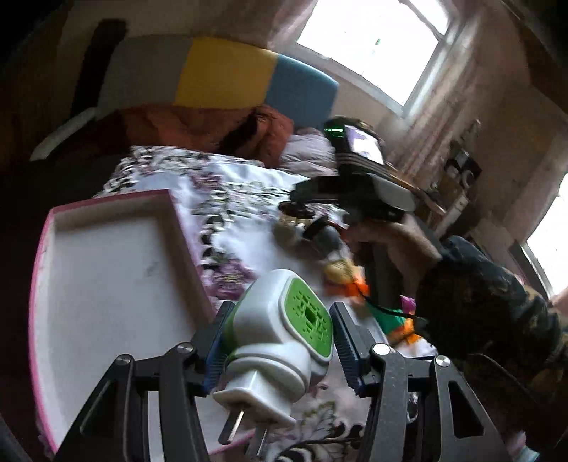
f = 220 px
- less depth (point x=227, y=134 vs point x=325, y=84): point x=227, y=134
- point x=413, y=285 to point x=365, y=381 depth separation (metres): 0.121
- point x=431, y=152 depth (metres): 1.359
